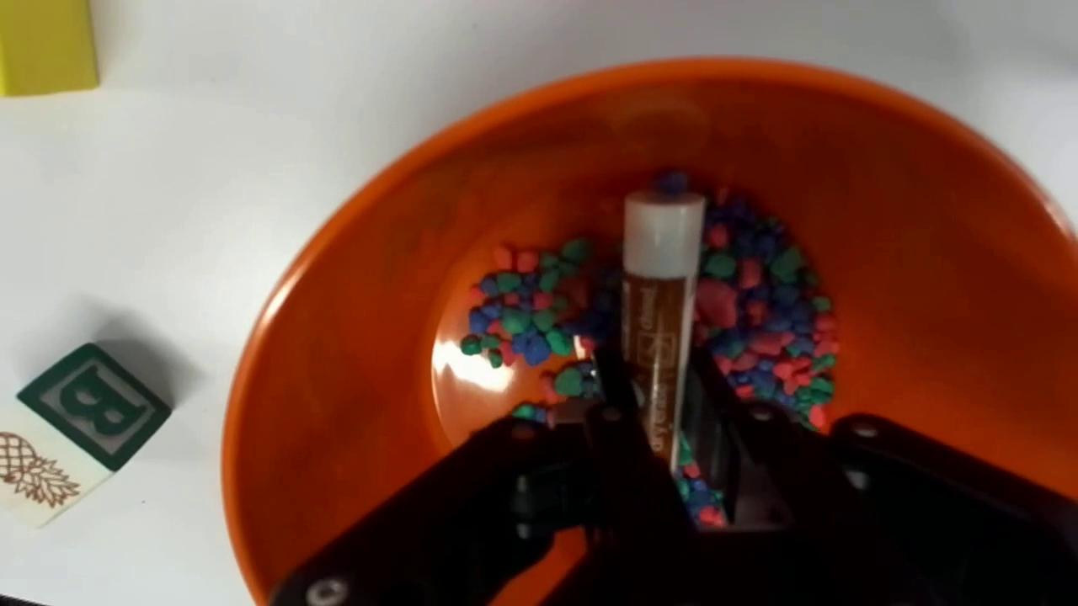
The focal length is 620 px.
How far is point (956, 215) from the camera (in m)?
0.107
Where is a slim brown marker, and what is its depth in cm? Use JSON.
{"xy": [654, 315], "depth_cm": 14.6}
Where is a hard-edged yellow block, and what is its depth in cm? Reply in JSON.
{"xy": [46, 41], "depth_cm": 13.1}
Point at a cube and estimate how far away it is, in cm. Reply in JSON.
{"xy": [84, 417], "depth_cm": 16.1}
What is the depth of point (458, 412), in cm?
18.8
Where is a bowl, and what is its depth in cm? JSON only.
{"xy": [319, 363], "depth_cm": 13.1}
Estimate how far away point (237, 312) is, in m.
0.173
